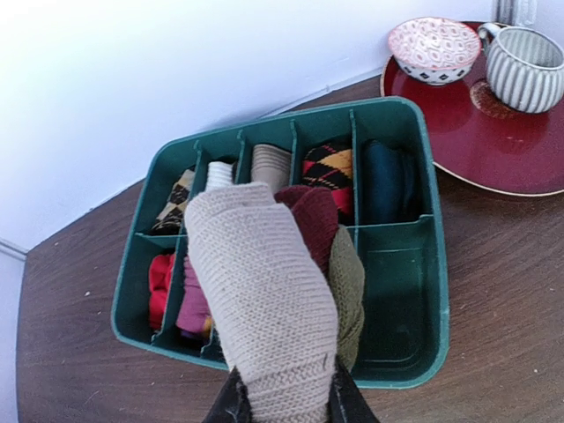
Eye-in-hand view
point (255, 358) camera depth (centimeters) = 6.7
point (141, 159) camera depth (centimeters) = 45.6
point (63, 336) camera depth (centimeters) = 40.3
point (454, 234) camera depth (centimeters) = 25.8
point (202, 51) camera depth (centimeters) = 32.9
